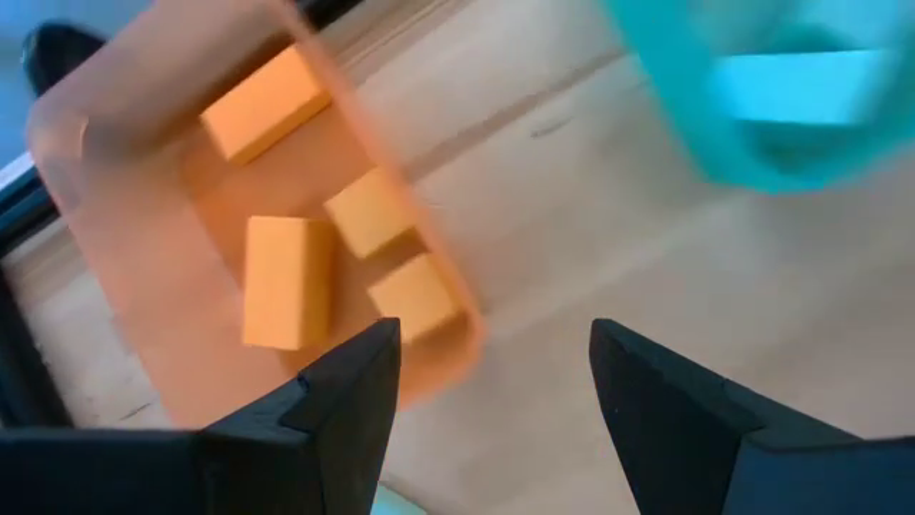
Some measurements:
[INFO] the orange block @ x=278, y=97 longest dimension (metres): 0.060
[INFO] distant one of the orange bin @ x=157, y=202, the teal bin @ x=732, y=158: orange bin
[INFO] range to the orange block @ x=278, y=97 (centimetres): 22.4
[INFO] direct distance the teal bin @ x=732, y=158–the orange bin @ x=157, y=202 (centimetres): 26.7
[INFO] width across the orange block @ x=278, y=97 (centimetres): 3.1
